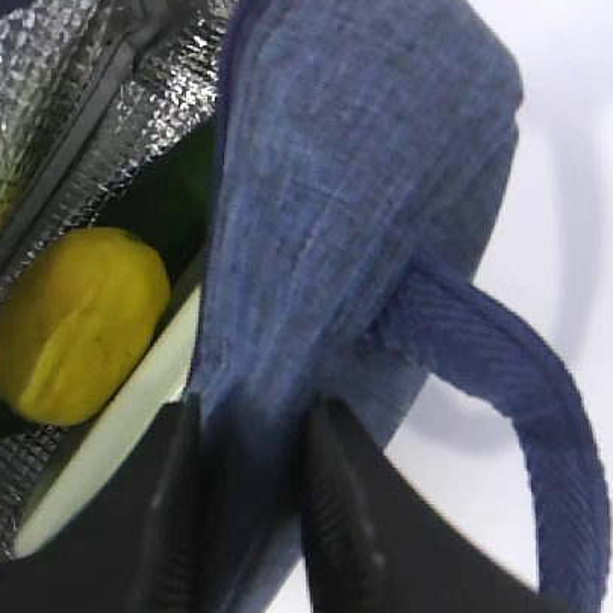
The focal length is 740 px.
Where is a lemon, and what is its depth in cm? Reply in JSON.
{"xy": [76, 323], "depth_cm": 19.1}
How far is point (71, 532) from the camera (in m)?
0.08
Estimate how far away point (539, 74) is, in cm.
28.1
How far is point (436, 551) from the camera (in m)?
0.08
